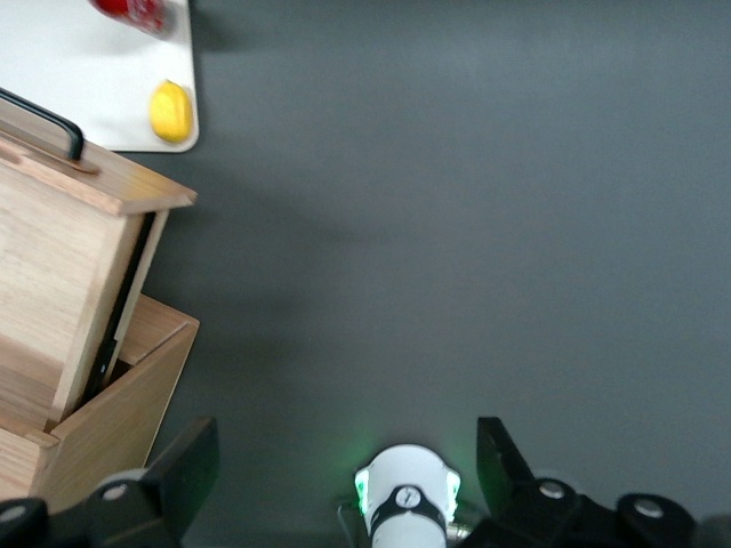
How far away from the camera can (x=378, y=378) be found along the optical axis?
753 mm

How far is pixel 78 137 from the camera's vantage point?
374 mm

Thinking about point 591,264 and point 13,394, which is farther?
point 591,264

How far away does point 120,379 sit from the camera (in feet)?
1.788

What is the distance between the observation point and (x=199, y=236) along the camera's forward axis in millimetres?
694

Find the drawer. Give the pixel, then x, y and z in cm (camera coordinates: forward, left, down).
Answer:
[57,252], at (43.3, 31.1, -2.2)

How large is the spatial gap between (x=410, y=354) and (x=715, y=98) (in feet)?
1.907

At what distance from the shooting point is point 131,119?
0.647 metres

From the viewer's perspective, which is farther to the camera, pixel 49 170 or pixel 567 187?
pixel 567 187

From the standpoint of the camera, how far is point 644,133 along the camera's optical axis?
24.84 inches

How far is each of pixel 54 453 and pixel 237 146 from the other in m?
0.446

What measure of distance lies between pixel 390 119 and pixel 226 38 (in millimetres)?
255

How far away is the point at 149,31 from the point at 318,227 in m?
0.345

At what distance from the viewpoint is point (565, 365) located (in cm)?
73.6

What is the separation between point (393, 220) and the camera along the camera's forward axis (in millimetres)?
678

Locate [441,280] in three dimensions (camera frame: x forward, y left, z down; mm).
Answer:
(702, -113, 9)

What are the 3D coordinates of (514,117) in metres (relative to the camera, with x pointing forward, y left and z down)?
(0.631, -0.207, -0.227)

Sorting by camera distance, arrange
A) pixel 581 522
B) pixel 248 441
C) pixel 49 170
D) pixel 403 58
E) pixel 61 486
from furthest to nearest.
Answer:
pixel 248 441, pixel 403 58, pixel 61 486, pixel 49 170, pixel 581 522
